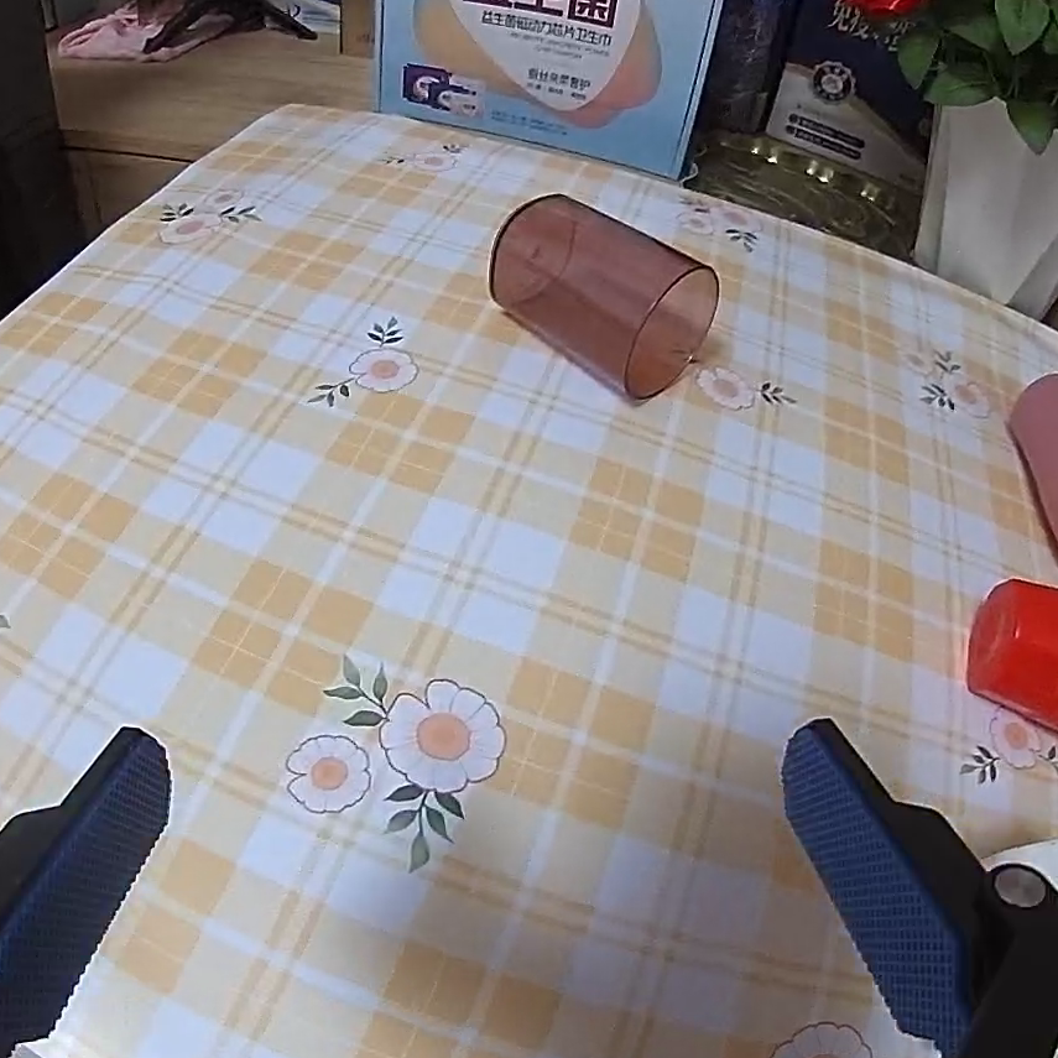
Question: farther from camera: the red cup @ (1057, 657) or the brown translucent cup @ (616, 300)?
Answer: the brown translucent cup

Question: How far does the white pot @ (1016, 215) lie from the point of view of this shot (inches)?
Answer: 15.8 in or so.

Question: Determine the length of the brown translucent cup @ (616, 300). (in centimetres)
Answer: About 10.7 cm, I think.

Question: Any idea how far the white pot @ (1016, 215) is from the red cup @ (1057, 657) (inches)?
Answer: They're about 13.9 in apart.

